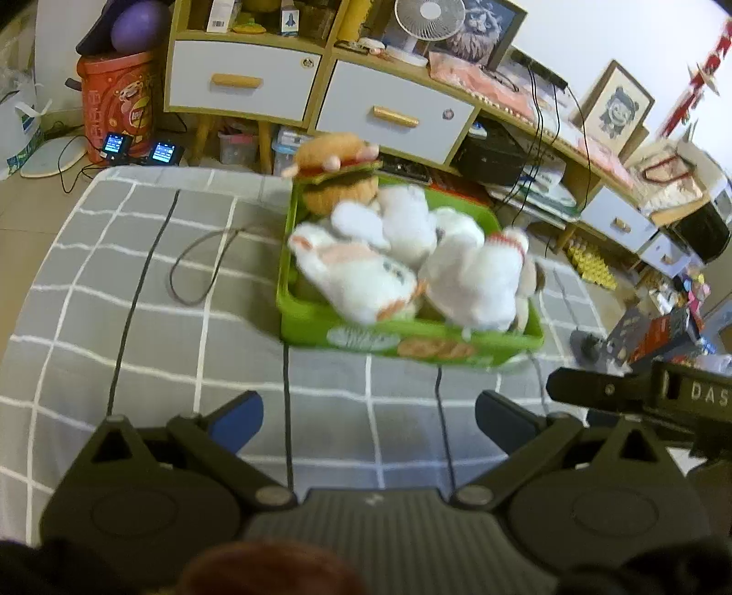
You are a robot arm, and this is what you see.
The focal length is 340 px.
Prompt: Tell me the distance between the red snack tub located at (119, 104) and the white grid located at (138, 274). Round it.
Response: 80 cm.

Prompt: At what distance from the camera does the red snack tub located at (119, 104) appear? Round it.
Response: 60 cm.

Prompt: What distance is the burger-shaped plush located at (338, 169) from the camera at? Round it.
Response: 26 cm.

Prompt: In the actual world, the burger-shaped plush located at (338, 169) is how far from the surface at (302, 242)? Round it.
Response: 8 cm.

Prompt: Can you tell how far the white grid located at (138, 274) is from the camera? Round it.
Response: 26 cm.

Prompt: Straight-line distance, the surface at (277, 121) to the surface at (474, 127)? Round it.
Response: 52 cm.

